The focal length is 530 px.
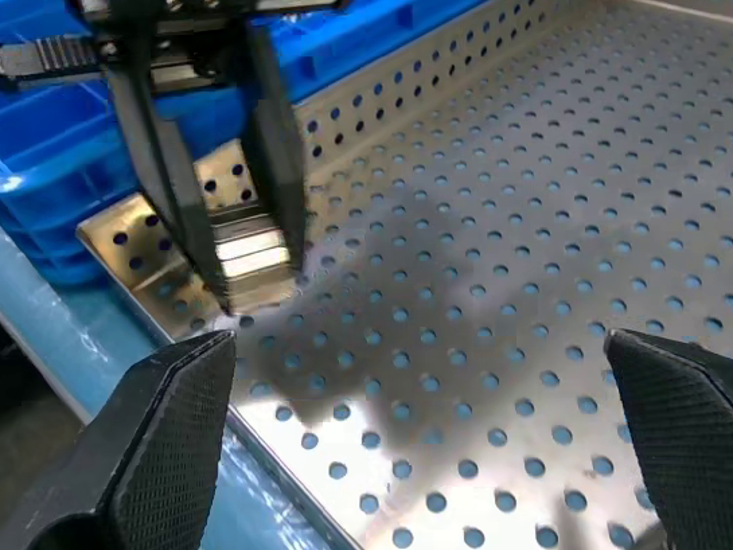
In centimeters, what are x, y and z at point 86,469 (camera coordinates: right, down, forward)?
(-3.2, 2.2, 5.9)

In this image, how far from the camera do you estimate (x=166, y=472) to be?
0.067 meters

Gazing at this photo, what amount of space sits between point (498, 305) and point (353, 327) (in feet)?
0.193

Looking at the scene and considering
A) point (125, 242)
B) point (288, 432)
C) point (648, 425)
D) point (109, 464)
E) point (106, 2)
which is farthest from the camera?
point (125, 242)

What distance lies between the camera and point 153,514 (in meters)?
0.063

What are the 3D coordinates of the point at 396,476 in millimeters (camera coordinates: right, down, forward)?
(9, 65, 168)

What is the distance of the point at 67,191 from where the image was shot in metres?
0.196

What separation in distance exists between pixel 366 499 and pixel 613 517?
74 mm

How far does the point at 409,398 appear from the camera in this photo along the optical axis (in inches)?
7.39

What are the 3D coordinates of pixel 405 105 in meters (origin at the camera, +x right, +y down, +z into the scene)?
(0.022, -0.097, 0.307)

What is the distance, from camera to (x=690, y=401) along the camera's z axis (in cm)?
7.7

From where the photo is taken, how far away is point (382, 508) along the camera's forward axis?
161 mm

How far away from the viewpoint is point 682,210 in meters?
0.239

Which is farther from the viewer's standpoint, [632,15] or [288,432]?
[632,15]

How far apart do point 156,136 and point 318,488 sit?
0.393ft

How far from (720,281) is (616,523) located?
0.112 metres

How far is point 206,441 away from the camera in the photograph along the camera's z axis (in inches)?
3.28

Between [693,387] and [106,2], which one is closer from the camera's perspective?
[693,387]

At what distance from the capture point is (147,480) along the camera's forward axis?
6.2 centimetres

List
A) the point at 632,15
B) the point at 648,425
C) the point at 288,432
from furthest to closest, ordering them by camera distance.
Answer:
the point at 632,15 > the point at 288,432 > the point at 648,425

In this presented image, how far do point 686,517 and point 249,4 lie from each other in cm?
16.6

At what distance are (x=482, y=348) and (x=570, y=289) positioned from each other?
0.048 metres

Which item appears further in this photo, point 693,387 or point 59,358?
point 59,358
